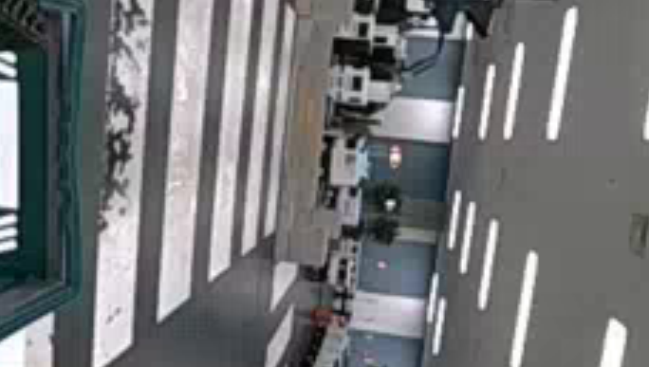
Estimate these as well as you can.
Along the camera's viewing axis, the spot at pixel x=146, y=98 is 2781 millimeters out.
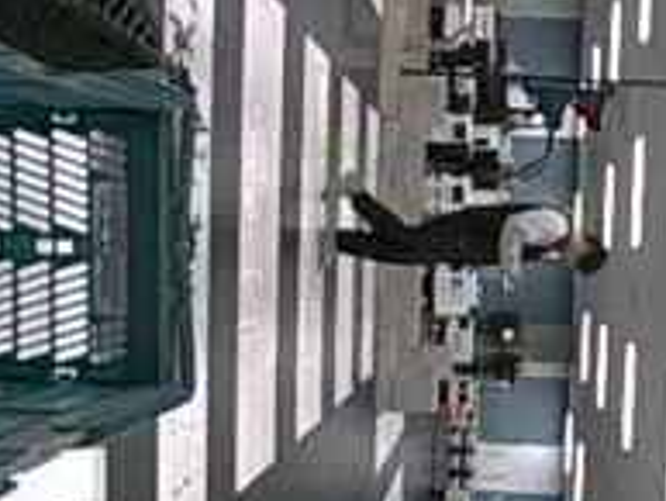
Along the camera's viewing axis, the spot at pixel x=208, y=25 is 2901 millimeters out.
